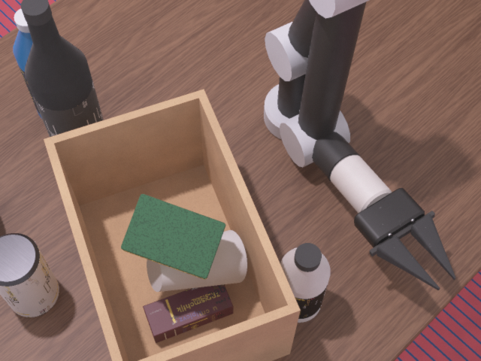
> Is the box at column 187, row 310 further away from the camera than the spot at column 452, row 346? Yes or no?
no
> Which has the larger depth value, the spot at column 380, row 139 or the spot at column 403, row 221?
the spot at column 380, row 139
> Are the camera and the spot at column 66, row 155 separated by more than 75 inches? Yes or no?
no
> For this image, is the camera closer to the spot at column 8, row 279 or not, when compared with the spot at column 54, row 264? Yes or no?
yes
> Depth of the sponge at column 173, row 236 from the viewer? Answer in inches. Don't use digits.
thirty-five inches
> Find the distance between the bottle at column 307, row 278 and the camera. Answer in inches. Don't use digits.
thirty-five inches
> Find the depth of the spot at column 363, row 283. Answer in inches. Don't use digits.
forty inches
